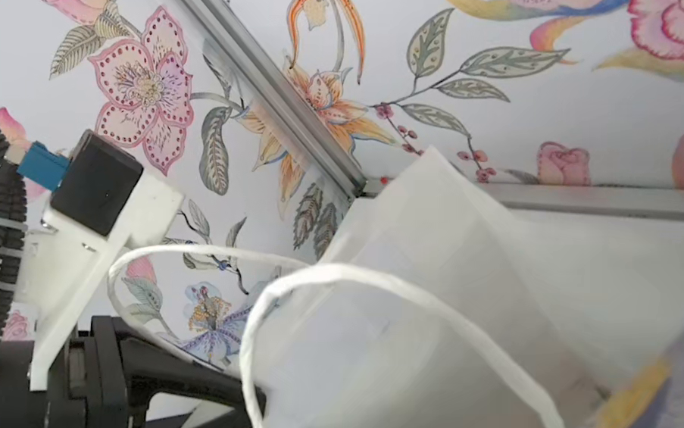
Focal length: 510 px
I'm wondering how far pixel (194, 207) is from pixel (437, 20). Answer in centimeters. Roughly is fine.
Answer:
Approx. 33 centimeters
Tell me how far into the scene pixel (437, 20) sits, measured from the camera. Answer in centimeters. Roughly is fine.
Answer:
Approx. 50 centimeters
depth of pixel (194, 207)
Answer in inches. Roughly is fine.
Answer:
Approx. 24 inches
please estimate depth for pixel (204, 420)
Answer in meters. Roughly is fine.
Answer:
Approx. 0.25 meters
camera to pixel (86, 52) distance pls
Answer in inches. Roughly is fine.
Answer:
Approx. 20 inches
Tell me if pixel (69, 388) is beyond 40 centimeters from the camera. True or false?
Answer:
False
